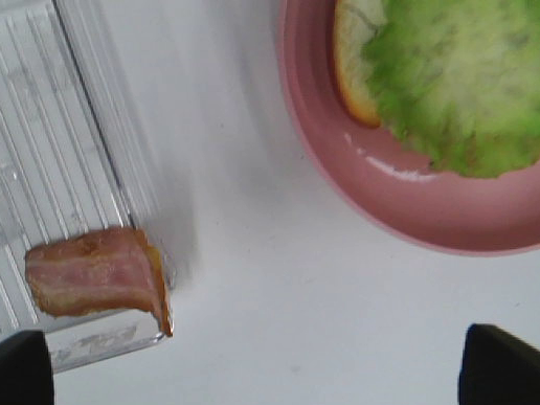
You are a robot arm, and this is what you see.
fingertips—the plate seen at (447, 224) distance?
19.4 centimeters.
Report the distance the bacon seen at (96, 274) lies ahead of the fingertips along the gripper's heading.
15.4 centimeters.
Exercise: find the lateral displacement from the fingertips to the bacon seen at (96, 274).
Left 8.5 centimeters.
